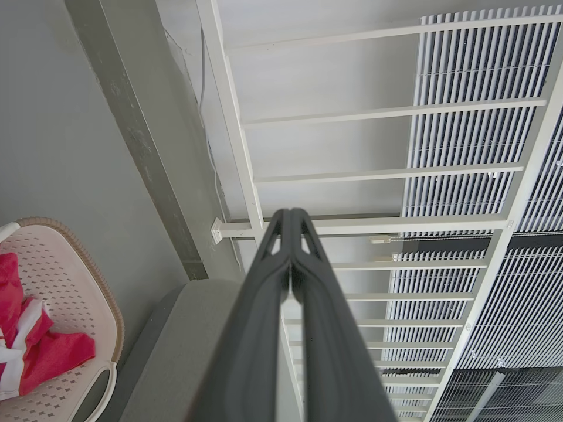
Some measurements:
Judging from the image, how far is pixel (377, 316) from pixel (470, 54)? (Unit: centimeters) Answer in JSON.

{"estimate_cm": 107.9}

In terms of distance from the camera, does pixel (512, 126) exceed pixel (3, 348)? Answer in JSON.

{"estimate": true}

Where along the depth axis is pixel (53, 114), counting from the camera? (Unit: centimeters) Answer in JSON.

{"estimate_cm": 49.3}

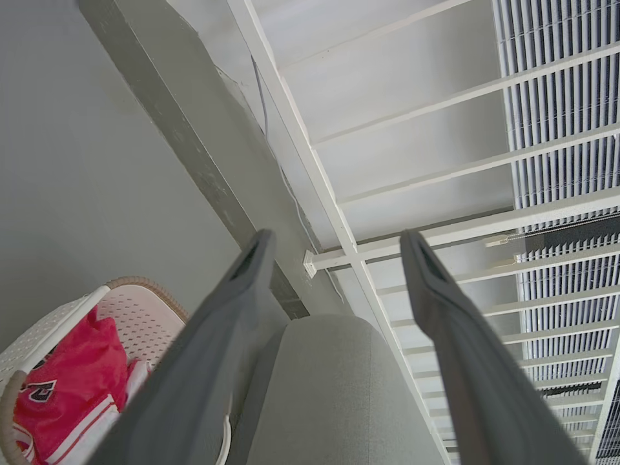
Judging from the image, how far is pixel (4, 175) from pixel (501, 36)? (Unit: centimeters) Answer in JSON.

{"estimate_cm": 89.5}

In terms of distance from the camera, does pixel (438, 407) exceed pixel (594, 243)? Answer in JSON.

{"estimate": true}

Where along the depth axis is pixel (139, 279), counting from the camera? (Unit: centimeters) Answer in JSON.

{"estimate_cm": 40.1}

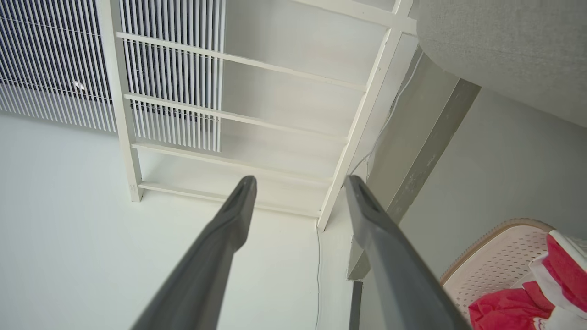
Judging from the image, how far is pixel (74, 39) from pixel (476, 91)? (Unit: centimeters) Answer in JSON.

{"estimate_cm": 134.1}

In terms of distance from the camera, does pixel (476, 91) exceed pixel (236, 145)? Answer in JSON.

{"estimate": false}

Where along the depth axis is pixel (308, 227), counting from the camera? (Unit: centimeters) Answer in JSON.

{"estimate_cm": 103.5}

